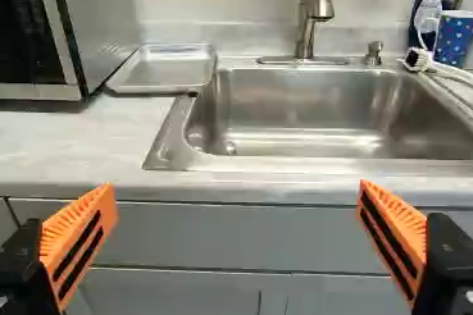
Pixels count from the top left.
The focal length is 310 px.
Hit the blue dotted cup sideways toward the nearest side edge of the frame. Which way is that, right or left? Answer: right
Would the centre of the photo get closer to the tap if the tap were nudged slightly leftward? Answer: yes
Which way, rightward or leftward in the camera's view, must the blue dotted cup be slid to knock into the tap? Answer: leftward
